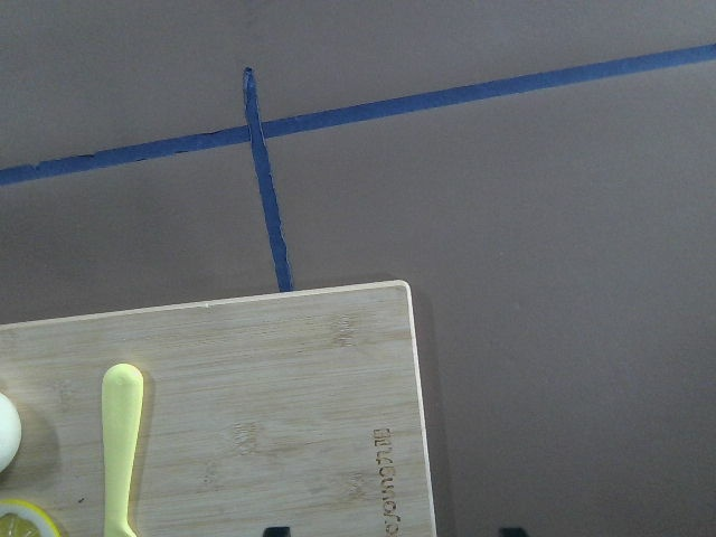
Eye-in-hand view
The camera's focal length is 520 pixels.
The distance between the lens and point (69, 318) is 12.2 inches.
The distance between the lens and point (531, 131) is 12.9 inches.
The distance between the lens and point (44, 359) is 12.0 inches.
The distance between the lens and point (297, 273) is 12.7 inches.
